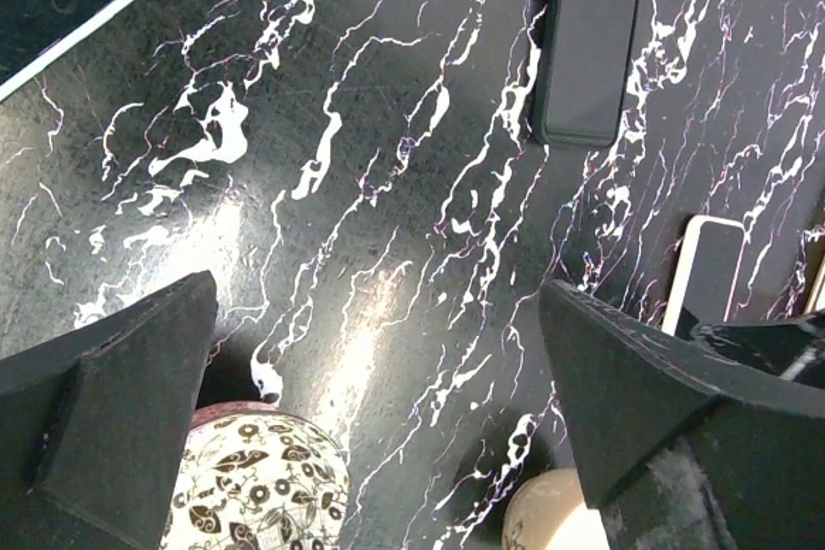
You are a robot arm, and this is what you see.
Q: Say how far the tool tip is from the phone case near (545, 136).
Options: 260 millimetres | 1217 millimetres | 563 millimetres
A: 260 millimetres
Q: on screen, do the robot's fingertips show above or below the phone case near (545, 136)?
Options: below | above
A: below
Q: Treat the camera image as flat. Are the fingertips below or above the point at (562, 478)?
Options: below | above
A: above
